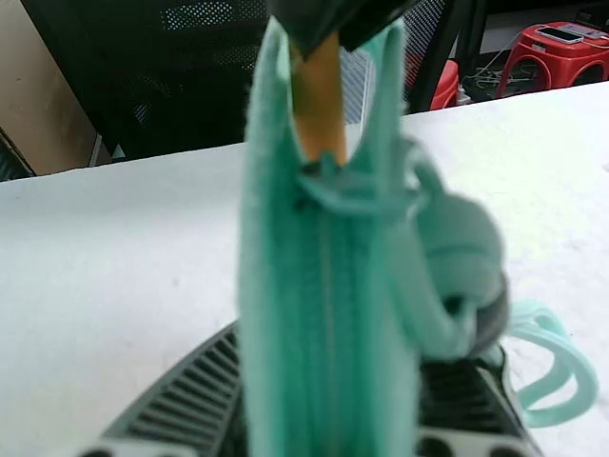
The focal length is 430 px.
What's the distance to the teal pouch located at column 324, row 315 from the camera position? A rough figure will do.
Roughly 3 inches.

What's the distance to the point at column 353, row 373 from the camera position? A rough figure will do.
Roughly 3 inches.

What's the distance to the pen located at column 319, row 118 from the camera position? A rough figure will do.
Roughly 4 inches.

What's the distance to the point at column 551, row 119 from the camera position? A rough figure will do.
Roughly 18 inches.

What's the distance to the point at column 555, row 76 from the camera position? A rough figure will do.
Roughly 55 inches.

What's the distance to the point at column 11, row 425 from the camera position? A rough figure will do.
Roughly 10 inches.

